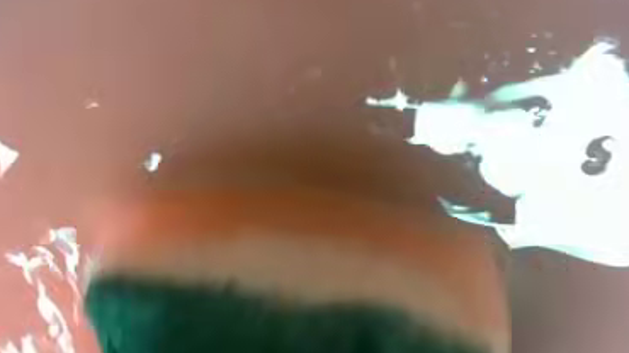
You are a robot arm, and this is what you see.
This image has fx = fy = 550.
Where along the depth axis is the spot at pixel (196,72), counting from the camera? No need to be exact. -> 75 mm
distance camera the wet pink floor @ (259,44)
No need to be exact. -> 73 mm
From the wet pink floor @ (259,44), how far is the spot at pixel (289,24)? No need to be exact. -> 5 mm
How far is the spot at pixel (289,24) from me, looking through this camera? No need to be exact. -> 73 mm
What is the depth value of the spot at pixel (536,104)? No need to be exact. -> 74 mm
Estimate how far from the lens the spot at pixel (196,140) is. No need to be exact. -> 77 mm
